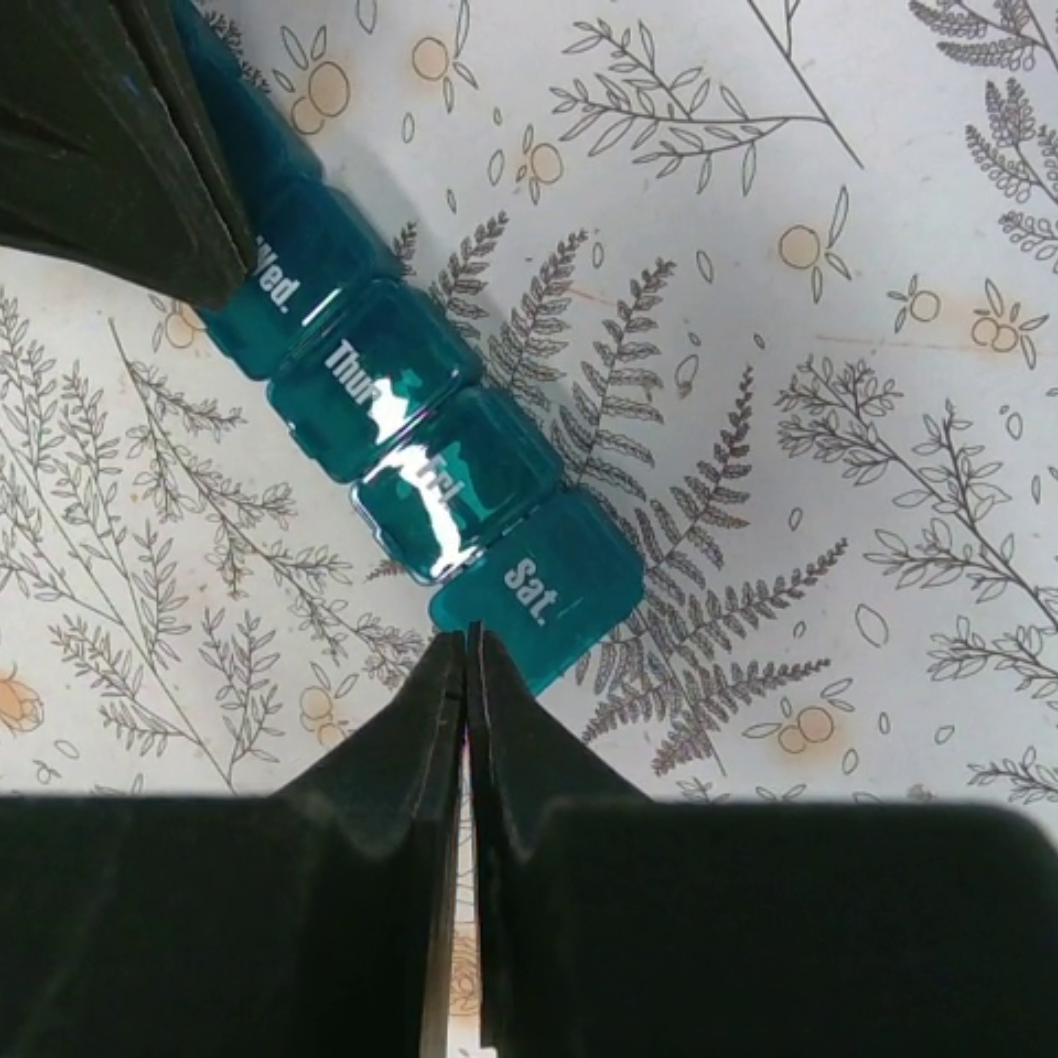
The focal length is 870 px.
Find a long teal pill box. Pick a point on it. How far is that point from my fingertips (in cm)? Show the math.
Where the fingertips would meet: pixel (466, 650), depth ≈ 14.9 cm
Long teal pill box: pixel (378, 391), depth ≈ 18.1 cm
Forward = object depth − fingertip depth = 18.1 − 14.9 = 3.2 cm
Right of the fingertips ≈ -1.9 cm
Down from the fingertips ≈ -5.0 cm
Distance = √(forward² + right² + down²) = √(3.2² + (-1.9)² + (-5.0)²) = 6.2 cm
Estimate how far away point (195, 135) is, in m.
0.150
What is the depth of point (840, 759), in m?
0.201
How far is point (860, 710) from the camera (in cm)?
19.7
